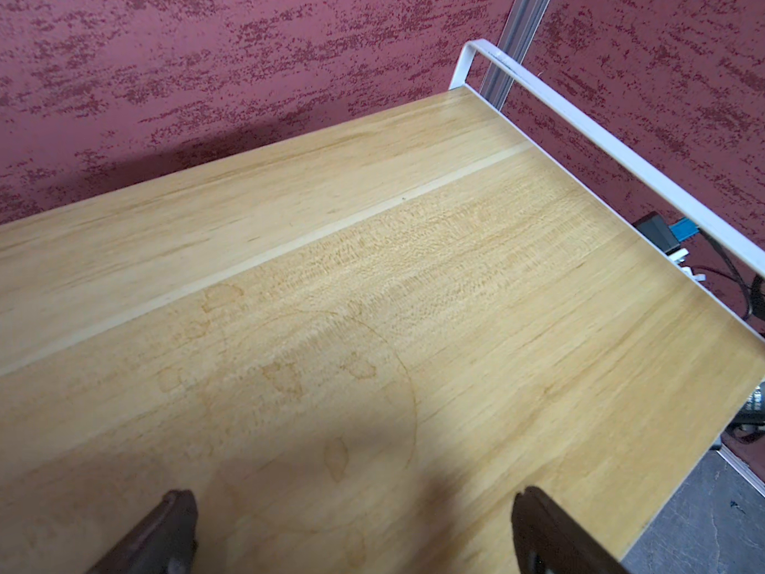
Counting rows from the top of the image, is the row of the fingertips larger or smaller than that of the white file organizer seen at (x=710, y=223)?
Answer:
larger
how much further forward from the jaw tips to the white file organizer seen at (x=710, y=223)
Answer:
about 9.1 centimeters
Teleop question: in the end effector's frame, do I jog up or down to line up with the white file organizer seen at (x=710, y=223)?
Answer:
up
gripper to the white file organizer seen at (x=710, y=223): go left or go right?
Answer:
right
